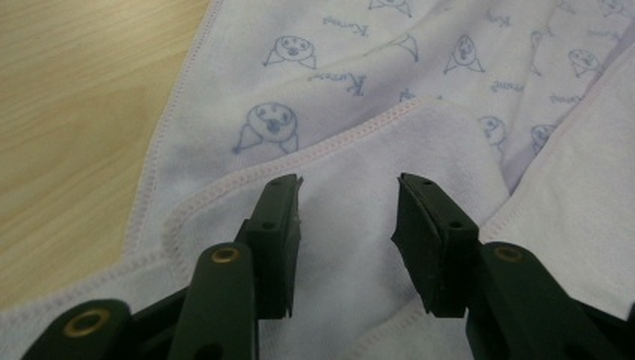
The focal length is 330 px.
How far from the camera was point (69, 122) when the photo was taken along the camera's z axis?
14.2cm

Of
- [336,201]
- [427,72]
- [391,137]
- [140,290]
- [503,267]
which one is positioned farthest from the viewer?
[427,72]

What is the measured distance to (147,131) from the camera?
0.147 metres

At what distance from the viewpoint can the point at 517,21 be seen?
8.51 inches

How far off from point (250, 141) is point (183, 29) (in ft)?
0.292

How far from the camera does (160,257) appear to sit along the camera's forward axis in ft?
0.325

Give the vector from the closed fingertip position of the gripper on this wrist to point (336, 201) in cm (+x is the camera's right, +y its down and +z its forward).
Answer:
(-0.2, 0.1, 1.2)

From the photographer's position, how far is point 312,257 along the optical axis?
0.110 meters

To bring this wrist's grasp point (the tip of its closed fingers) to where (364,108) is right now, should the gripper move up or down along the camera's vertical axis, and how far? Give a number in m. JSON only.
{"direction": "up", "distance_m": 0.044}

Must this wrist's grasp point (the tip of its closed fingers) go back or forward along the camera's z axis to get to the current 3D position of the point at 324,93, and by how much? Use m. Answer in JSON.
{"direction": "forward", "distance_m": 0.046}

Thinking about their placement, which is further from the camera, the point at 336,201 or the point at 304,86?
the point at 304,86

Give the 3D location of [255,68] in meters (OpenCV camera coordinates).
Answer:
(-0.032, -0.057, 0.164)

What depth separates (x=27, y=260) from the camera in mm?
119

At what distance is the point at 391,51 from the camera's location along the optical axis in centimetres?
17.7

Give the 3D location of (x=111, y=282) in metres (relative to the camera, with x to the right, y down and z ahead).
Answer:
(-0.061, 0.030, 0.095)

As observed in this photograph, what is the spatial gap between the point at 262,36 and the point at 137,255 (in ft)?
0.410

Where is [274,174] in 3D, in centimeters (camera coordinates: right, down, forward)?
(-1.7, -0.2, 12.6)

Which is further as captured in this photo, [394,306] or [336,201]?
[336,201]

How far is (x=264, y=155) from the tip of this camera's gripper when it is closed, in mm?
42

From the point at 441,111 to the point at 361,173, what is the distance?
0.202ft

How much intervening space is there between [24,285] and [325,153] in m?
0.121

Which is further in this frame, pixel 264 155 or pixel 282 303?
pixel 264 155

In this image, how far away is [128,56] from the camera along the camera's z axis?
161mm

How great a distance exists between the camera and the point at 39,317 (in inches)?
3.57

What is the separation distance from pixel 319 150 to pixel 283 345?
7.7 centimetres

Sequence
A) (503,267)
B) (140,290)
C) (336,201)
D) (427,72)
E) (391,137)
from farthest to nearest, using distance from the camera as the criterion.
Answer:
(427,72)
(391,137)
(336,201)
(140,290)
(503,267)
